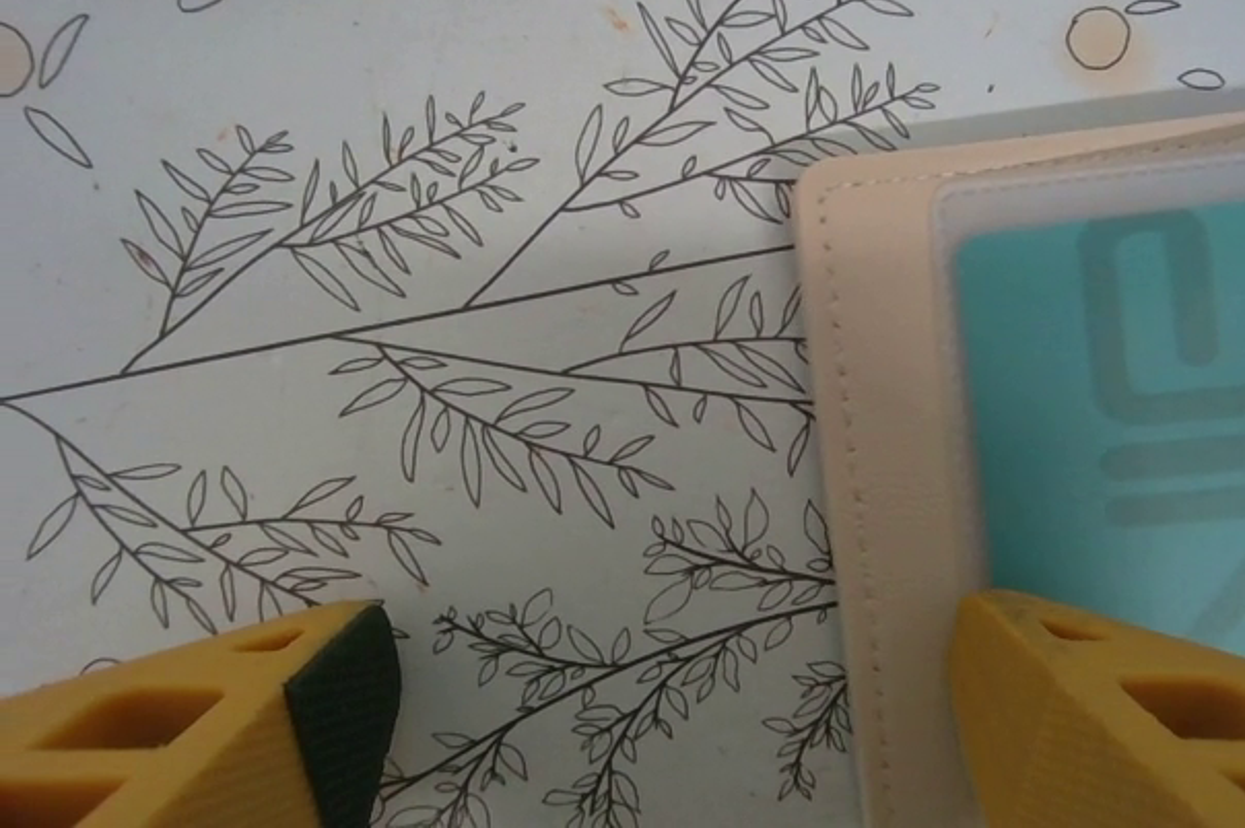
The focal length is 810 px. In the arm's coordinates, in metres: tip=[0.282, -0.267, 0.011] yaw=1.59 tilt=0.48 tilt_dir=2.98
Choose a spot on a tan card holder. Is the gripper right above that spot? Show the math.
Tan card holder: at (877, 219)
Spot straight below the gripper: (663, 623)
Error right in the image ≈ 0.027 m
Error up in the image ≈ 0.048 m
Image right, in the arm's axes = (cos(yaw), sin(yaw)) = (cos(1.59), sin(1.59)) = (-0.019, 1.000)
Image up, in the arm's axes = (-sin(yaw), cos(yaw)) = (-1.000, -0.019)
Move = error right × image right + error up × image up = 0.027 × (-0.019, 1.000) + 0.048 × (-1.000, -0.019) = (-0.049, 0.026) m
New position = tip + move = (0.282, -0.267) + (-0.049, 0.026) = (0.233, -0.241) m
Length of the move = √((-0.049)² + 0.026²) = 0.055 m
Lined up (within 0.02 m)? 0.055 ≥ 0.02, so no
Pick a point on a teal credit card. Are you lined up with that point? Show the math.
Teal credit card: at (1142, 349)
Spot straight below the gripper: (663, 623)
Error right in the image ≈ 0.058 m
Error up in the image ≈ 0.033 m
Image right, in the arm's axes = (cos(yaw), sin(yaw)) = (cos(1.59), sin(1.59)) = (-0.019, 1.000)
Image up, in the arm's axes = (-sin(yaw), cos(yaw)) = (-1.000, -0.019)
Move = error right × image right + error up × image up = 0.058 × (-0.019, 1.000) + 0.033 × (-1.000, -0.019) = (-0.034, 0.057) m
New position = tip + move = (0.282, -0.267) + (-0.034, 0.057) = (0.248, -0.210) m
Length of the move = √((-0.034)² + 0.057²) = 0.066 m
Lined up (within 0.02 m)? 0.066 ≥ 0.02, so no
